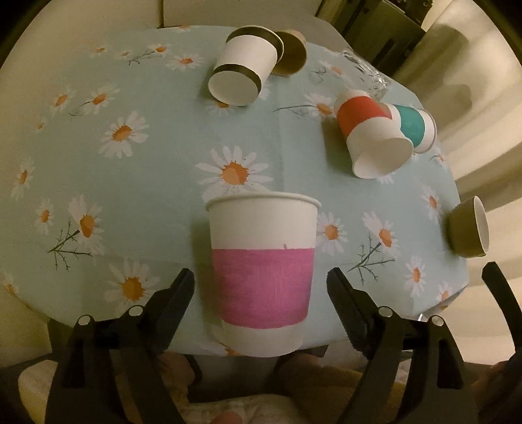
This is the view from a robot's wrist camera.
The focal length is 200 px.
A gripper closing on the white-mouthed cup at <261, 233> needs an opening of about six centimetres.
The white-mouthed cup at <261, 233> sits ten centimetres from the camera.
